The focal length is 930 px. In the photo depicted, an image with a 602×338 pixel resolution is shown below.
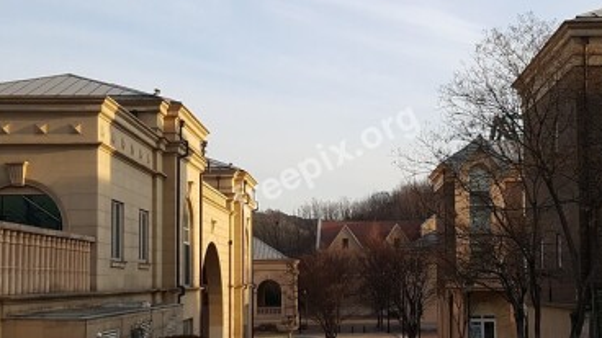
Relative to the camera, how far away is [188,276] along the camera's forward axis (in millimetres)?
35970

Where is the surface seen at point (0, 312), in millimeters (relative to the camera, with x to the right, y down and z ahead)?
(-5736, 2771, 18055)

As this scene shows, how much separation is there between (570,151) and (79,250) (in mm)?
12217

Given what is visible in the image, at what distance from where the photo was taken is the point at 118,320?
20.9 m

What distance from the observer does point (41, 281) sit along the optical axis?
67.2 ft

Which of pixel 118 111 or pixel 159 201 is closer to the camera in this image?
pixel 118 111

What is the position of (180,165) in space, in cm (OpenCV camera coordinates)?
(-410, -9, 3214)

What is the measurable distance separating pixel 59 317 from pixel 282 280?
54917 millimetres

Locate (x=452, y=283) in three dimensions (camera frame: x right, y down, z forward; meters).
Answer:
(4.64, 3.52, 28.04)

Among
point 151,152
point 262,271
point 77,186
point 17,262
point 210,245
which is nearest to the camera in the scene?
point 17,262

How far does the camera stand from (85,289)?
23.5 metres

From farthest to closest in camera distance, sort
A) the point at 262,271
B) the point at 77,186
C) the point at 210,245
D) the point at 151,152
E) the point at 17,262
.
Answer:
1. the point at 262,271
2. the point at 210,245
3. the point at 151,152
4. the point at 77,186
5. the point at 17,262

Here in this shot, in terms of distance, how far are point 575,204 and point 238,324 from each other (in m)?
27.7

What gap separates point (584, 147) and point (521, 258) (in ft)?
15.6

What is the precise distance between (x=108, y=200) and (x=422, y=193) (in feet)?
28.5

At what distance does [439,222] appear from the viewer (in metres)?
26.3

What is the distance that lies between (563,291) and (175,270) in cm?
1302

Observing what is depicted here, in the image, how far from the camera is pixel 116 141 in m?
25.8

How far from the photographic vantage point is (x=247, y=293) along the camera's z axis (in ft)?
179

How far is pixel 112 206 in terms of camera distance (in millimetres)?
25649

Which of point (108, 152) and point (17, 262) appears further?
point (108, 152)

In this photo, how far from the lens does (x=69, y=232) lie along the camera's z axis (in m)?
23.3
